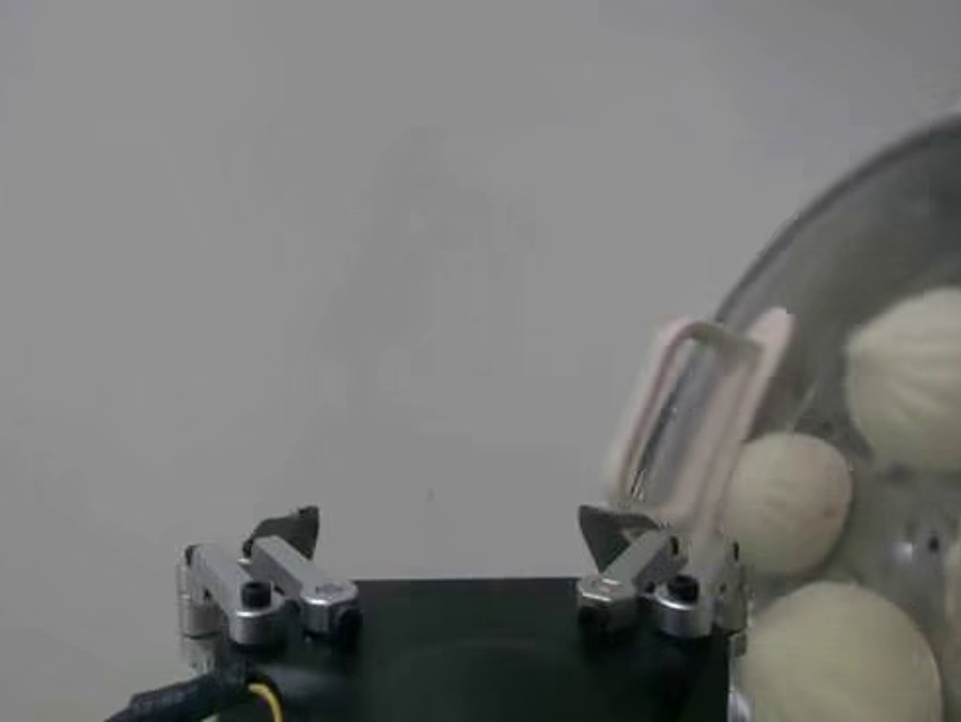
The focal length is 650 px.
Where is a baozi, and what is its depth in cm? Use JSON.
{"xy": [938, 371], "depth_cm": 25.9}
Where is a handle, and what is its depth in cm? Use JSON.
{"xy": [701, 414], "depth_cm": 38.0}
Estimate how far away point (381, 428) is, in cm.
59.9
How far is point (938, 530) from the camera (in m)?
0.26
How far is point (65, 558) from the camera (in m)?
0.58
